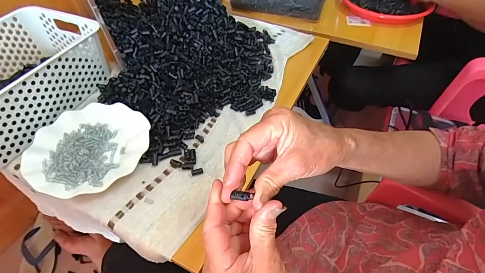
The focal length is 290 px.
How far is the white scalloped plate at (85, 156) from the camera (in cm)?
46.2
